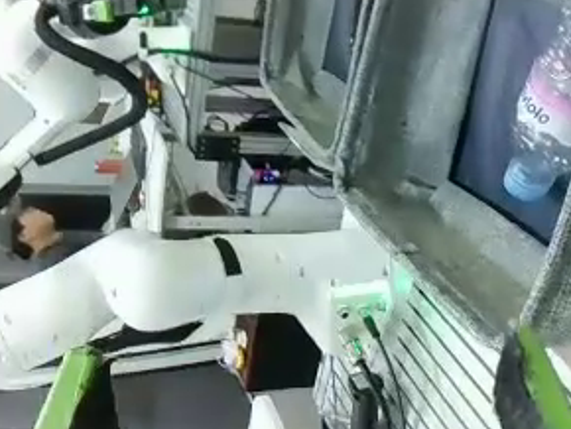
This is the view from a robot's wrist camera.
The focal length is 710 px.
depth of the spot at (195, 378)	3.99 m
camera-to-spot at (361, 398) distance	0.99 m
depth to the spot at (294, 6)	0.87 m
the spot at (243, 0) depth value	2.42 m
